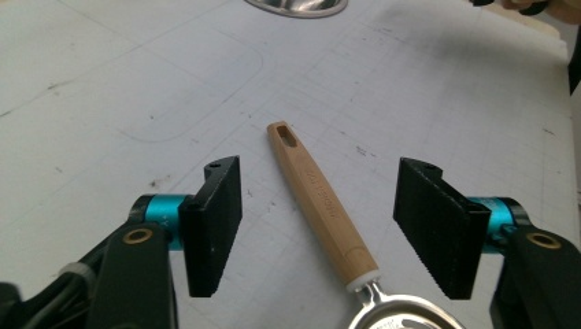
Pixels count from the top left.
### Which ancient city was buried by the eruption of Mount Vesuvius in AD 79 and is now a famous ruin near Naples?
The city was Pompeii.

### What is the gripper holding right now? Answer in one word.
Nothing

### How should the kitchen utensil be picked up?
Grip it around the handle

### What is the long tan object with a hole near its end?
A wooden utensil handle

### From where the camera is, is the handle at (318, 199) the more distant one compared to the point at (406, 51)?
No.

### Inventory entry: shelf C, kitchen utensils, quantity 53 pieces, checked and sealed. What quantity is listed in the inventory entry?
53 pieces

